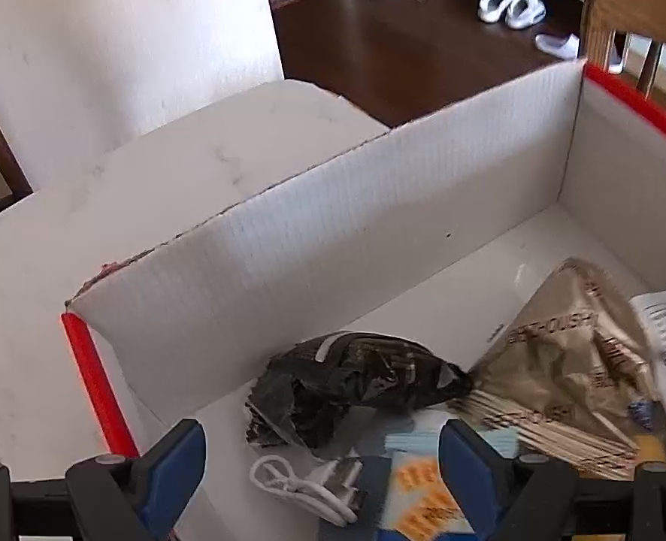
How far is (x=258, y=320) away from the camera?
0.841 feet

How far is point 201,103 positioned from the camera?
1161 mm

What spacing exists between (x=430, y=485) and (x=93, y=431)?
18.9 cm

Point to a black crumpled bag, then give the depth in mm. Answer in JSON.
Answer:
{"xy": [352, 382], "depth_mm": 208}

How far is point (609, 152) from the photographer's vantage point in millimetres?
273

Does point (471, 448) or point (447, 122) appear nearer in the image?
point (471, 448)

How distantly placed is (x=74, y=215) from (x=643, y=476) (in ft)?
1.301

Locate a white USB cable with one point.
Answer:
(307, 484)

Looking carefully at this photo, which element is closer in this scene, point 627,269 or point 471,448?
point 471,448

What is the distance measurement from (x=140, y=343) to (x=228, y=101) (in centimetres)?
28.5

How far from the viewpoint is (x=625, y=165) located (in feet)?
0.873

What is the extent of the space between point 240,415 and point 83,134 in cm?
95.5

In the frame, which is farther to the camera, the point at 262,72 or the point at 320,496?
the point at 262,72

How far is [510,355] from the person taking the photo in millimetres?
213

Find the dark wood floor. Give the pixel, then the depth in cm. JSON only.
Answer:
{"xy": [404, 28], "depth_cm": 200.5}

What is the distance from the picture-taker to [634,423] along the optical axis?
17.4 cm

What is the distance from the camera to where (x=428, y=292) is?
1.007 feet

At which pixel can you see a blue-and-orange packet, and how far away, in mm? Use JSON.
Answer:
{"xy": [423, 518], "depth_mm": 174}

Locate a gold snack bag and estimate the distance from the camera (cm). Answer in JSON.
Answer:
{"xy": [562, 367], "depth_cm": 19.1}

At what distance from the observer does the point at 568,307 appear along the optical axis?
0.651 feet

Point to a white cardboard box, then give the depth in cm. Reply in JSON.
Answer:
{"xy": [344, 217], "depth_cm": 24.4}

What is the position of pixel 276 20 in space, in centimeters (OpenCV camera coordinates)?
(-22.4, -102.3, 214.0)

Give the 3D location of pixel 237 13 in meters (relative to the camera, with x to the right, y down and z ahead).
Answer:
(-0.195, -0.537, 1.076)
